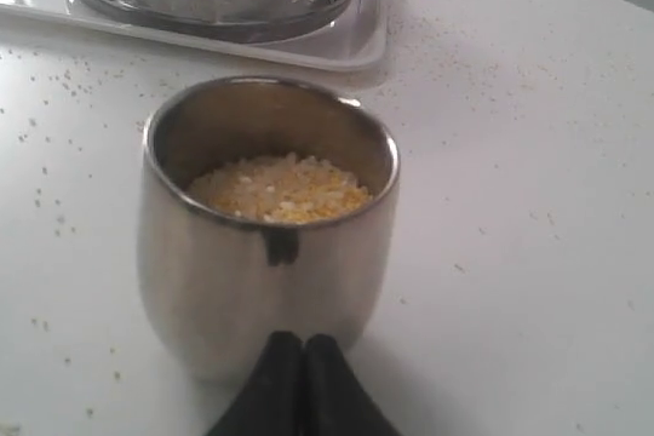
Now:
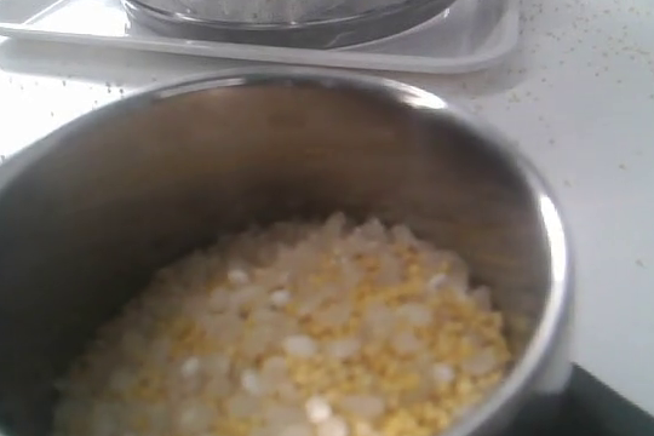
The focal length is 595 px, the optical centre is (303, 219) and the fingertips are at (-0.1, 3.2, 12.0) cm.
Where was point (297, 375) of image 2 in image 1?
[288, 216]
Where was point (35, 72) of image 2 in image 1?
[4, 41]
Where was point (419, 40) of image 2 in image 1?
[314, 43]
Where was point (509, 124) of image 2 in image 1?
[377, 110]
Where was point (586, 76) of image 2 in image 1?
[428, 80]
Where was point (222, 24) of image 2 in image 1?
[164, 16]
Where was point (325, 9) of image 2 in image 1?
[244, 13]
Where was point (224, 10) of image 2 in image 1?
[171, 6]
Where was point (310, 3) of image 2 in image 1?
[234, 8]
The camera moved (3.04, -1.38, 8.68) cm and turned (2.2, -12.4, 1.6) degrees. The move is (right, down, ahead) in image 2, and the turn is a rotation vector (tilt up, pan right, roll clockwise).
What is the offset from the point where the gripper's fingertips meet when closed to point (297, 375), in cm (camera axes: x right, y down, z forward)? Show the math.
Match in image 1: (288, 216)
Lens distortion: small
Without the rotation = (288, 216) rotated by (-2.2, 12.4, -1.6) degrees = (418, 238)
Disparity in y = 238 - 375 = -137 px
Pixels from centre = 238 - 219 = 19 px
Depth = (focal length × move down - pixels from centre × move ahead) / disparity = (595 × (-1.38) - 19 × 8.68) / (-137) = (-821.1 - 164.92) / (-137) = -986.02 / (-137) = 7.2 cm
Right of the camera = (x - centre x) × depth / focal length = (297 - 303) × 7.2 / 595 = -0.1 cm
Down from the camera = (y - centre y) × depth / focal length = (375 - 219) × 7.2 / 595 = 1.9 cm
Offset = (right, down, depth) - fingertips = (-0.1, 1.9, 7.2) - (-0.1, 3.2, 12.0) = (0.0, -1.3, -4.8) cm
Is that point where the fingertips would close? no
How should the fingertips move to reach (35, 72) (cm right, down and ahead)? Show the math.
Match in image 1: (4, 41)
Lens distortion: small
Without the rotation = (4, 41) rotated by (-2.2, 12.4, -1.6) degrees = (150, 84)
Disparity in x = 150 - 35 = 115 px
Pixels from centre = 150 - 303 = -153 px
Depth = (focal length × move right - pixels from centre × move ahead) / disparity = (595 × 3.04 - (-153) × 8.68) / 115 = (1808.8 - (-1328.04)) / 115 = 3136.84 / 115 = 27.3 cm
Right of the camera ≈ -12.1 cm
Down from the camera ≈ -6.7 cm
Offset = (right, down, depth) - fingertips = (-12.1, -6.7, 27.3) - (-0.1, 3.2, 12.0) = (-12.0, -9.9, 15.3) cm
Is that point where the fingertips would close? no
